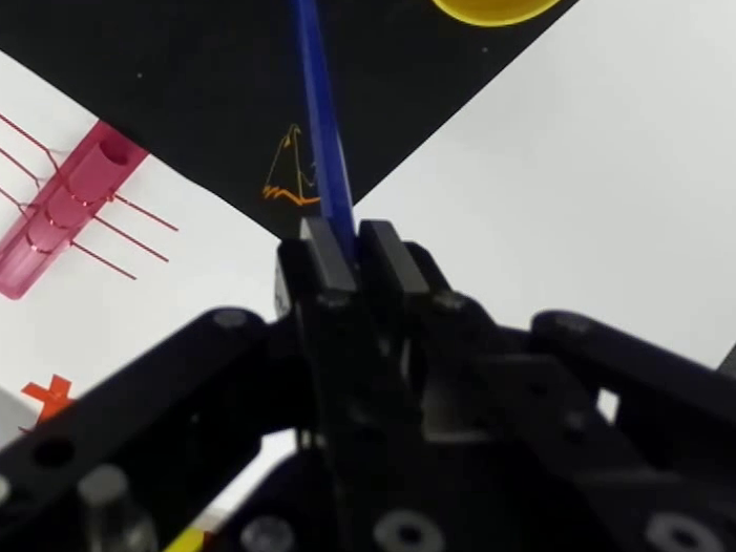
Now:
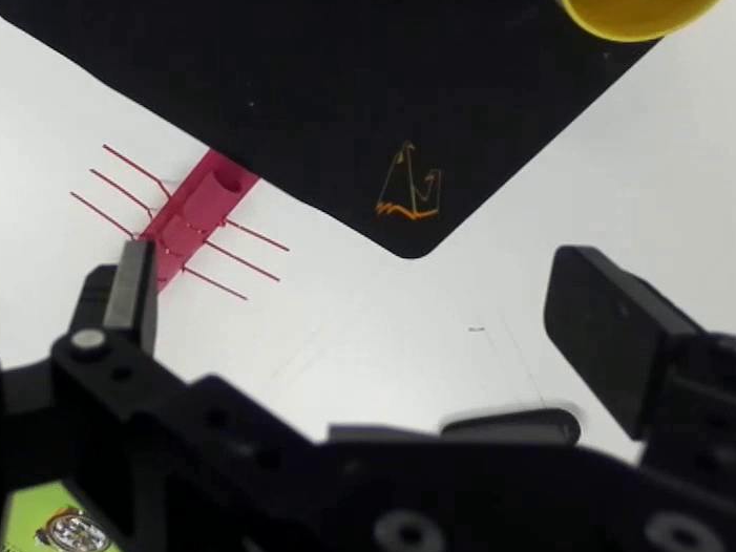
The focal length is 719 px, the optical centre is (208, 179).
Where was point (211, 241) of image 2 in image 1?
[99, 216]
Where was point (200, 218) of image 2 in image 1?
[85, 191]
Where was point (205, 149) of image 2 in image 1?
[93, 119]
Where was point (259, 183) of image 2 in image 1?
[148, 158]
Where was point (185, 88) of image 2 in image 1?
[73, 55]
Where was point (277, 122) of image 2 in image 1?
[165, 96]
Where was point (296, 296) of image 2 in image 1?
[185, 278]
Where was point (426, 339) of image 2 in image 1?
hidden
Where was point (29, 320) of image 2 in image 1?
out of view
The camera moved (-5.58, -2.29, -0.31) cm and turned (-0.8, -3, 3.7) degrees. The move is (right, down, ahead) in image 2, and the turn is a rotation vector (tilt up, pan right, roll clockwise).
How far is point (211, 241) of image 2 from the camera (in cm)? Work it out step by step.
Match in image 1: (99, 216)
Lens distortion: small
Corrected for the turn = (99, 216) rotated by (0.8, 3, -3.7) degrees = (140, 211)
Disparity in x = 140 - 211 = -71 px
Pixels from centre = 140 - 208 = -68 px
Depth = (focal length × move right - pixels from centre × move ahead) / disparity = (719 × (-5.58) - (-68) × (-0.31)) / (-71) = (-4012.02 - 21.08) / (-71) = -4033.1 / (-71) = 56.8 cm
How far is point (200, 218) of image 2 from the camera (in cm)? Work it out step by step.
Match in image 1: (85, 191)
Lens distortion: small
Corrected for the turn = (85, 191) rotated by (0.8, 3, -3.7) degrees = (124, 188)
Disparity in x = 124 - 200 = -76 px
Pixels from centre = 124 - 208 = -84 px
Depth = (focal length × move right - pixels from centre × move ahead) / disparity = (719 × (-5.58) - (-84) × (-0.31)) / (-76) = (-4012.02 - 26.04) / (-76) = -4038.06 / (-76) = 53.1 cm
